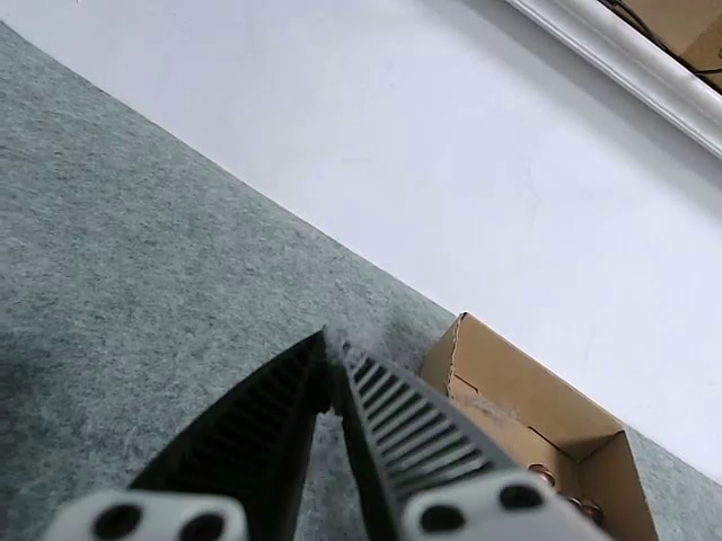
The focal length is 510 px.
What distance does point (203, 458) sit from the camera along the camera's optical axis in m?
0.088

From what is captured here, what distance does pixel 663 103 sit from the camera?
1.243ft

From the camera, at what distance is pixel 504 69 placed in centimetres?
40.4

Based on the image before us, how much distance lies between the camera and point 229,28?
1.378 ft

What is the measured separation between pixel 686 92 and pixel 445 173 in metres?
0.183

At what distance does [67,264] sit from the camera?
281 millimetres

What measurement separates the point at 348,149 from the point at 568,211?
0.651 feet

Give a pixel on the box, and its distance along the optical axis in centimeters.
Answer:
[508,390], 39.9 centimeters

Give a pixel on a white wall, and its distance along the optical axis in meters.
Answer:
[372,136], 0.439 meters

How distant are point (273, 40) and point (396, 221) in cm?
18.4

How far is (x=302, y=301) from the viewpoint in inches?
14.76

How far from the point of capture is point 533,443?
0.392m

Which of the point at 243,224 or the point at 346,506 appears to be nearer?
the point at 346,506

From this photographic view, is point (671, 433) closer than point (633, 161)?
No

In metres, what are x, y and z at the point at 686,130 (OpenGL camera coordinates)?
(0.245, 0.105, -0.384)

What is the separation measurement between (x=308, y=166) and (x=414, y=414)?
38.2 centimetres

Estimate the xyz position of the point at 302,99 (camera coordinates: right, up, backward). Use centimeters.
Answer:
(-4.9, 14.5, -43.4)

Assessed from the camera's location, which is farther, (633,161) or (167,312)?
(633,161)

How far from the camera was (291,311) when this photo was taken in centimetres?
35.8
